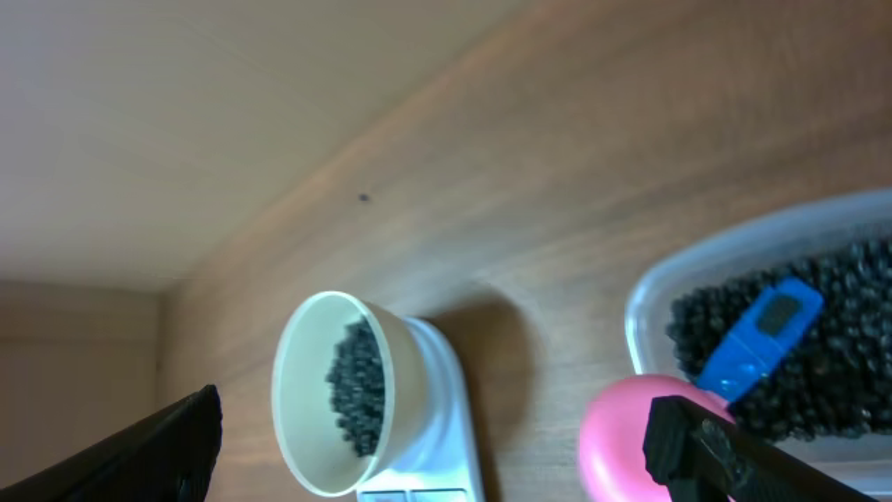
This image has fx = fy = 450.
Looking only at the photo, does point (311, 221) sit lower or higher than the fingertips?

Higher.

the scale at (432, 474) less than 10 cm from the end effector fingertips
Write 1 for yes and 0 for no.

0

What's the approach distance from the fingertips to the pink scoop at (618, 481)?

Approx. 6.3 cm.

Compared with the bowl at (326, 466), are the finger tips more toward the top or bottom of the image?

Top.

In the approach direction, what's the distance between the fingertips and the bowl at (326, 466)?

Approx. 21.4 cm.

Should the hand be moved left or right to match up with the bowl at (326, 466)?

Left.

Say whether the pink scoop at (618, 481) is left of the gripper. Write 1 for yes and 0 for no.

0

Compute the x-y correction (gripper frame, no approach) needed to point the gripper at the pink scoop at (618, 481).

Right by 7.6 cm / down by 9.9 cm.

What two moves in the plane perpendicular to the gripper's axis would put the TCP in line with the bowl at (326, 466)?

Left by 10.4 cm / down by 27.3 cm.

